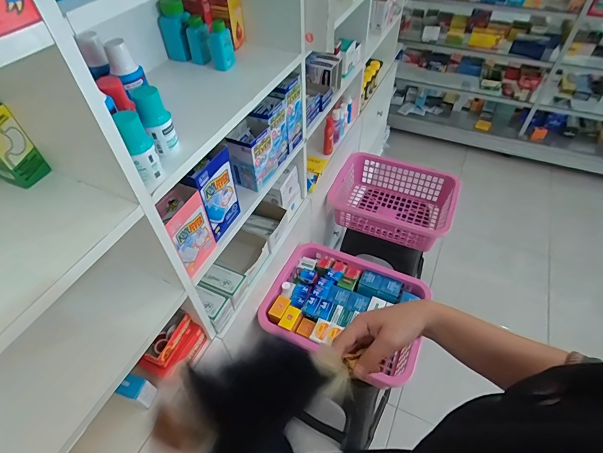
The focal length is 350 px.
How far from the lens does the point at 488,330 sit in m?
0.416

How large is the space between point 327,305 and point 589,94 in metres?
2.093

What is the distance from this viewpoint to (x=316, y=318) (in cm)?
91.9

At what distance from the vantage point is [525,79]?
80.37 inches

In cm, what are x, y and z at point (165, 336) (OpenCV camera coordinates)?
(-27.2, 22.0, 69.5)

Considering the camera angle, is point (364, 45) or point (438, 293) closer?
point (364, 45)

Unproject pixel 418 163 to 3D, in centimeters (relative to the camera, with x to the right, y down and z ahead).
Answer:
(77.3, -41.5, 229.8)

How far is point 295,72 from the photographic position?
2.500 feet

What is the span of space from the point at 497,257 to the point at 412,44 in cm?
135.5

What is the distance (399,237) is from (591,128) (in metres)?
1.654

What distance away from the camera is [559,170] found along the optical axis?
207.0 cm

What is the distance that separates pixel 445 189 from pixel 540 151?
1224 mm

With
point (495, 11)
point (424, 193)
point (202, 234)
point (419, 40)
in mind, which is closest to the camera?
point (202, 234)

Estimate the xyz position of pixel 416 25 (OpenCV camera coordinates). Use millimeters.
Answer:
(695, -1213, 2101)

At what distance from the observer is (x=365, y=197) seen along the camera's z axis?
135.0 centimetres

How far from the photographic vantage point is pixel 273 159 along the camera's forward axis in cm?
78.6

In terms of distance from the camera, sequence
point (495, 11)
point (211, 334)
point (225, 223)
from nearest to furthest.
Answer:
point (225, 223)
point (211, 334)
point (495, 11)

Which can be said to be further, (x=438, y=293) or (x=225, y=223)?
(x=438, y=293)

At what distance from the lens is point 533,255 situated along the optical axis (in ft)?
6.152

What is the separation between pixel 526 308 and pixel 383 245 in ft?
4.520

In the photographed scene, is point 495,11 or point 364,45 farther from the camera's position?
point 495,11

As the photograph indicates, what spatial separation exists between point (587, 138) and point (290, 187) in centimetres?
202.5

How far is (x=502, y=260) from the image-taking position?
195.7 cm
